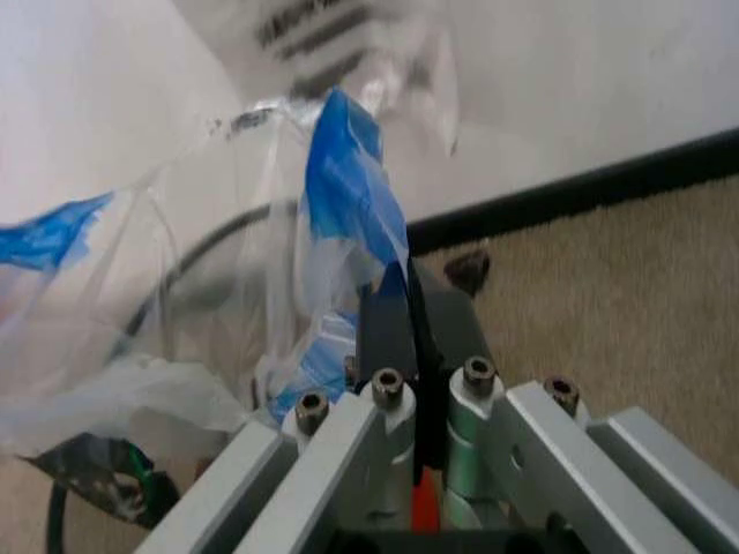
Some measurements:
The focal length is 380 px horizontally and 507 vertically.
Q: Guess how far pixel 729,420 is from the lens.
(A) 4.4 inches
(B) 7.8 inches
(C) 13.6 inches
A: C
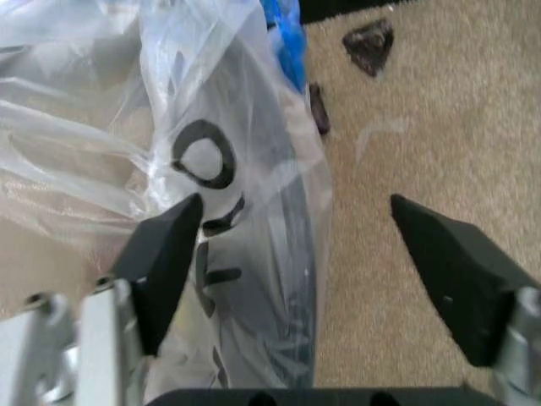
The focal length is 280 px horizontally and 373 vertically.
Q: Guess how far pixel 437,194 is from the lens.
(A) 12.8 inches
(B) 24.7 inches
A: A
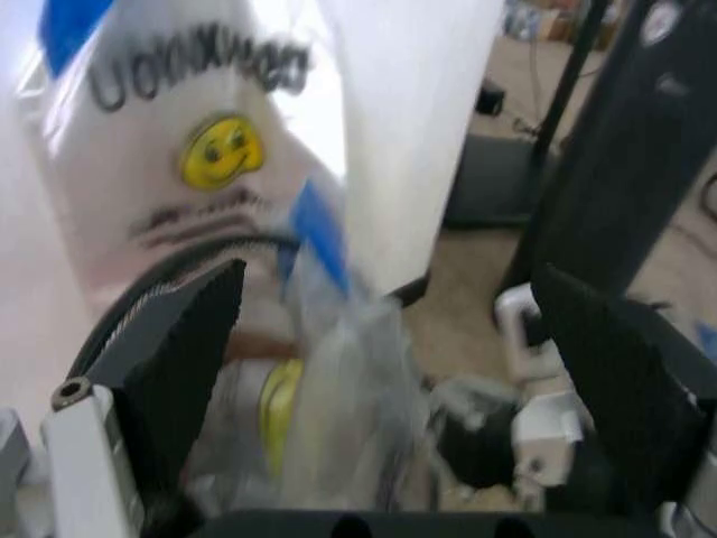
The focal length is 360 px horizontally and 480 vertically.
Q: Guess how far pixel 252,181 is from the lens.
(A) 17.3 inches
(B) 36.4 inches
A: A
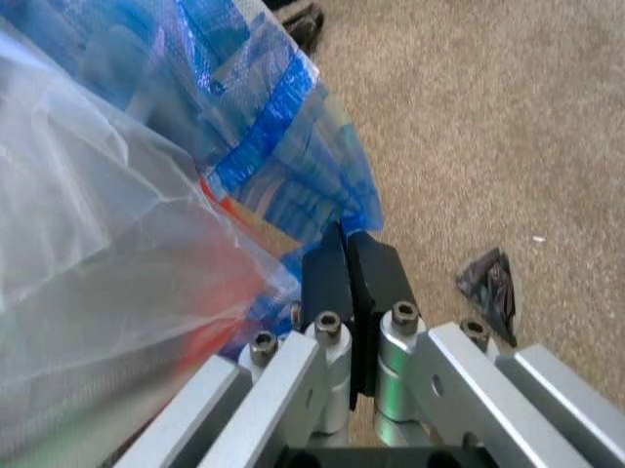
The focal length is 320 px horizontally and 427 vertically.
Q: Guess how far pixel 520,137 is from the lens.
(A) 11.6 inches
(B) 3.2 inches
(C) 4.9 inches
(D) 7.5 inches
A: A
